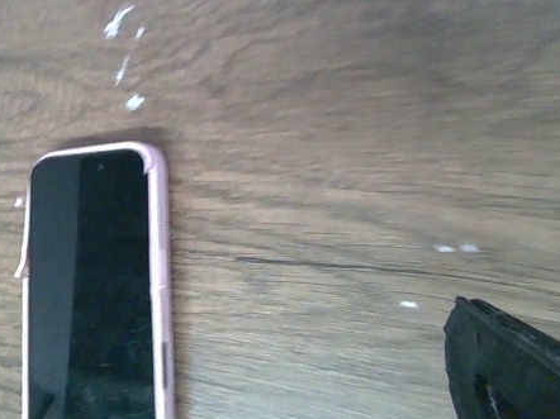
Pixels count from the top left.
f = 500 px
Operator: If the photo were rotated 180 degrees, which side would the phone end up on, right or left?
a. right
b. left
Robot: a
Operator: From the camera's view, which way should the gripper move to reach the phone: left or right?
a. right
b. left
Robot: b
Operator: If the camera pans right, will the pink case at 151,156 drift toward the middle of the frame?
a. yes
b. no
Robot: b
